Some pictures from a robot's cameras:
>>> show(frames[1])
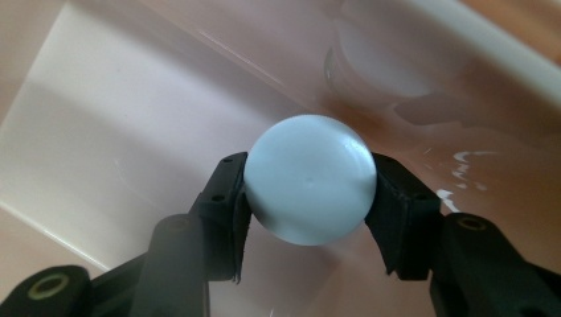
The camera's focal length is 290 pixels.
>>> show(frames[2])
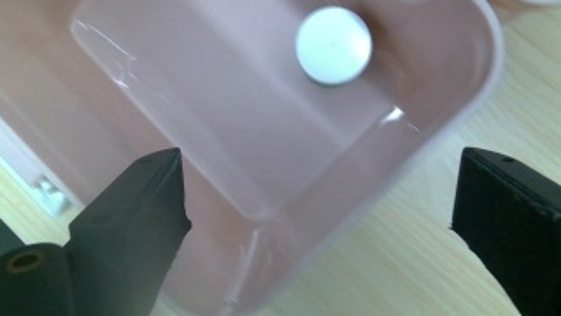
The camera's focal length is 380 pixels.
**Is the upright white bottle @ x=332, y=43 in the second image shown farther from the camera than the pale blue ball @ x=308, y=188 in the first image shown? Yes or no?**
Yes.

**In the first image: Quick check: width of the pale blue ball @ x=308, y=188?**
About 0.039 meters.

